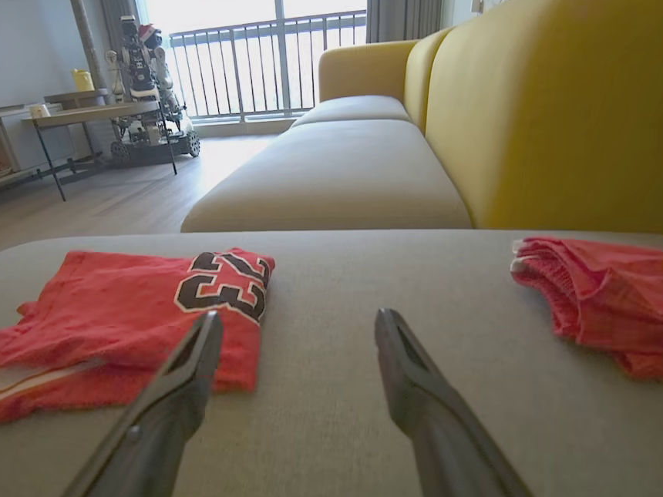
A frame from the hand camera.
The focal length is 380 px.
is point (247,401) behind point (240,90) depth-wise
(A) Yes
(B) No
(B)
How far is it from point (627,333) over to point (543,428)?
(A) 16.2 cm
(B) 8.5 cm
(B)
I'm trying to figure out if point (594,433) or point (530,266) is closer to the camera. Which?
(A) point (594,433)
(B) point (530,266)
(A)
Estimate how far from the lens point (627,333) is.
(A) 49.3 cm
(B) 25.0 cm
(C) 35.1 cm
(B)
Does point (307,18) appear closer to the camera than point (543,428) in this picture?
(A) Yes
(B) No
(B)
